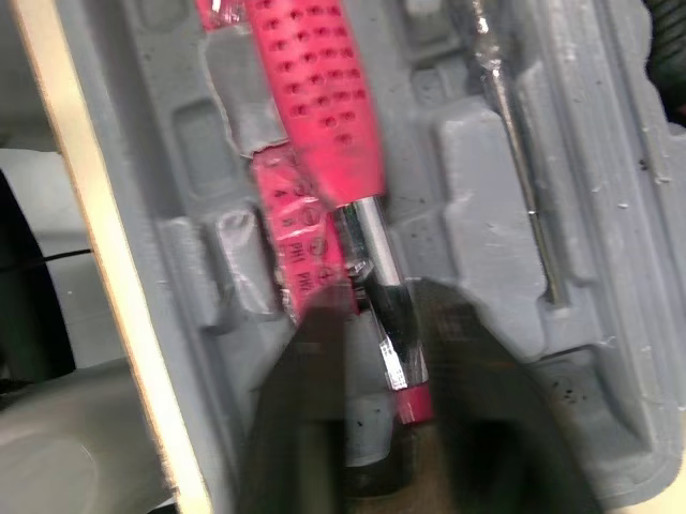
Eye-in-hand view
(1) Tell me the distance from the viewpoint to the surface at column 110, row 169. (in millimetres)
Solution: I'd say 110 millimetres.
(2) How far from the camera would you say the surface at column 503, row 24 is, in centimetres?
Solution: I'd say 10.3 centimetres.
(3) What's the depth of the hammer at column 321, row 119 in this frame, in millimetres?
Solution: It's 94 millimetres away.
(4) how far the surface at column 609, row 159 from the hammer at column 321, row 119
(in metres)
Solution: Approximately 0.070 metres.
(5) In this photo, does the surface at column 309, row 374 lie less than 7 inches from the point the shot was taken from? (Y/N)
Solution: Y.
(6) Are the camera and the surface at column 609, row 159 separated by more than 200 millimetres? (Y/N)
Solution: N.
